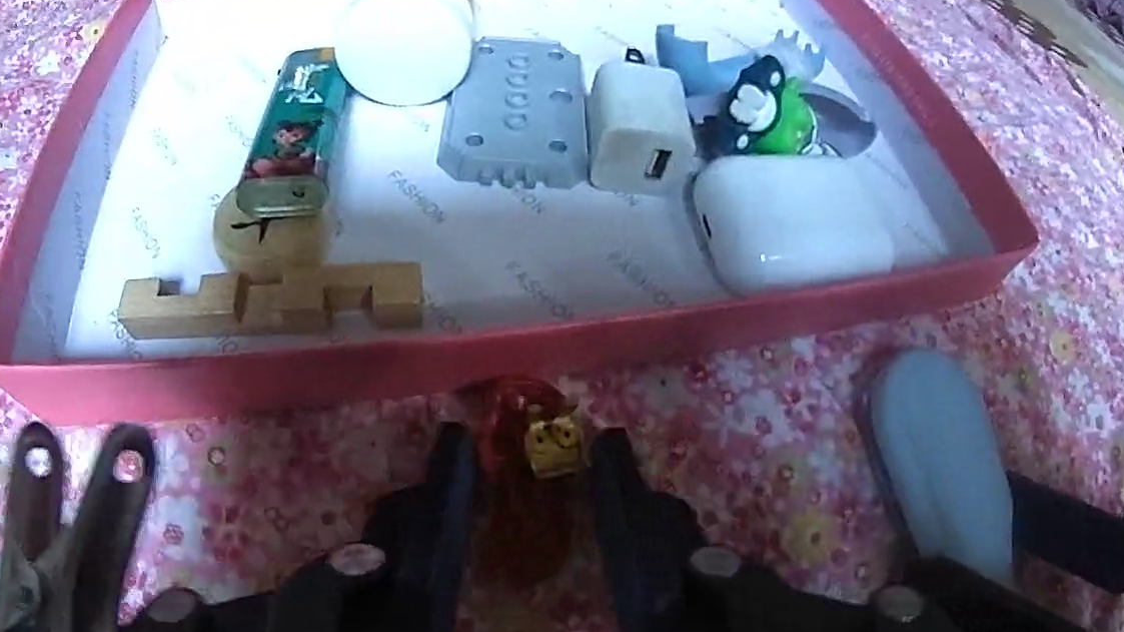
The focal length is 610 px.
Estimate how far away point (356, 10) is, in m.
0.16
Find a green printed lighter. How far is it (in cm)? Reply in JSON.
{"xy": [293, 133], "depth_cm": 14.3}
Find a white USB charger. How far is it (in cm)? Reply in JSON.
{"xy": [639, 128], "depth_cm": 15.1}
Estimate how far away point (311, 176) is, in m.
0.13
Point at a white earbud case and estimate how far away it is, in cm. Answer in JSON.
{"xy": [794, 223], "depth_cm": 14.4}
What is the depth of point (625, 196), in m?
0.17
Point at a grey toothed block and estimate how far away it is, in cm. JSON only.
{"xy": [518, 113], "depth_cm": 17.4}
